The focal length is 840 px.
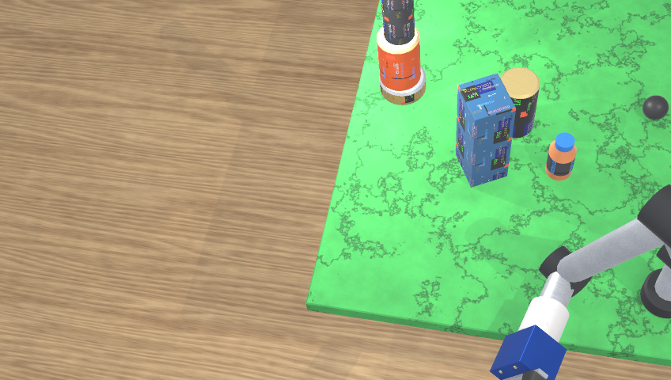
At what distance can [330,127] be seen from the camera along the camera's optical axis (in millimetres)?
2450

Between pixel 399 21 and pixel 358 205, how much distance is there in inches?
12.39

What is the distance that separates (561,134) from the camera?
1357 mm

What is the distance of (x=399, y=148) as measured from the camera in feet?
4.87

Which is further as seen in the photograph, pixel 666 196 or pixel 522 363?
pixel 522 363

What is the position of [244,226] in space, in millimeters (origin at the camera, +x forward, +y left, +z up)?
(2307, 252, -102)

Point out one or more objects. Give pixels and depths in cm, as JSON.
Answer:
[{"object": "bottle", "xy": [561, 157], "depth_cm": 136.0}, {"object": "can", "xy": [522, 97], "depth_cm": 136.6}, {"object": "ball", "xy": [655, 108], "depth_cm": 142.5}]

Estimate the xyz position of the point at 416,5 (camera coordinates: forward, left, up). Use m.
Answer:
(1.655, -0.161, 0.366)

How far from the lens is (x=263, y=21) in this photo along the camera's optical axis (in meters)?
2.70

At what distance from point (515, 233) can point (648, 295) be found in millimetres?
227

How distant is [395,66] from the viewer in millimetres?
1441

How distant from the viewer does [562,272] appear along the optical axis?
123.1 cm

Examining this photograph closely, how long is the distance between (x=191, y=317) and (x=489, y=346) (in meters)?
0.77

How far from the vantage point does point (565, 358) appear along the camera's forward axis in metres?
2.02

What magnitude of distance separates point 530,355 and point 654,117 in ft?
1.77

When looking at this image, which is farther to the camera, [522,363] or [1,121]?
[1,121]

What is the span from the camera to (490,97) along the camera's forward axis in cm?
127.8

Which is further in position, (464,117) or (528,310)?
(464,117)
